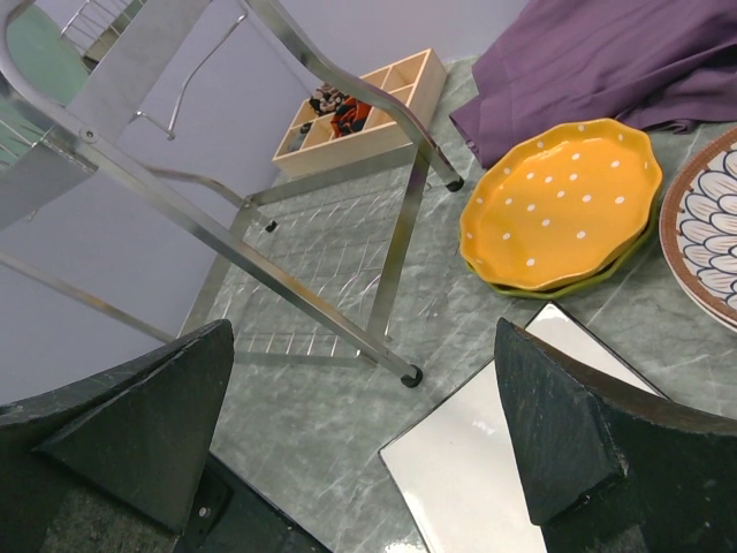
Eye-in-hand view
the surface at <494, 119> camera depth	55 centimetres
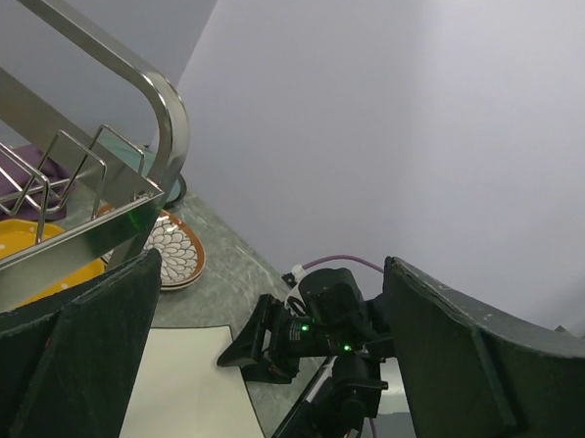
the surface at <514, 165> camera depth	69 centimetres
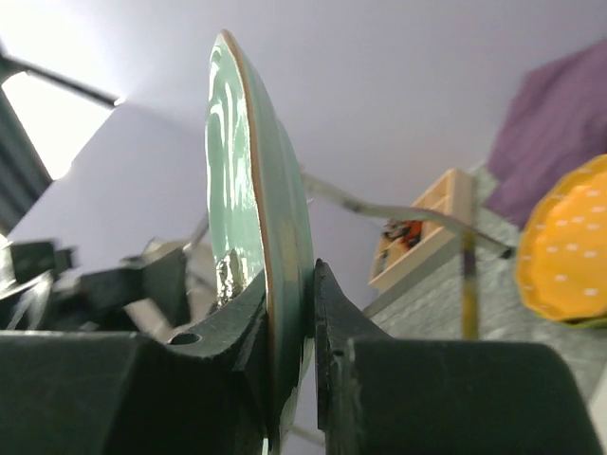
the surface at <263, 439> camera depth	9 centimetres
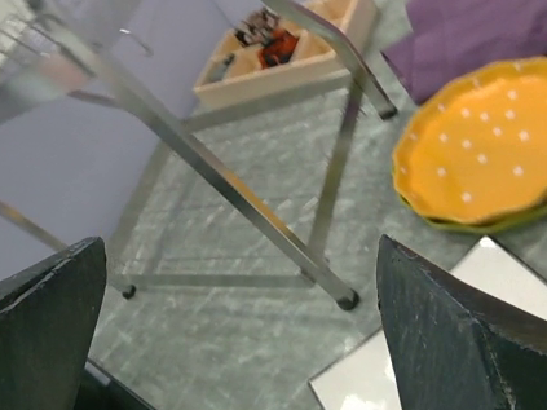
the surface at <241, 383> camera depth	56 centimetres
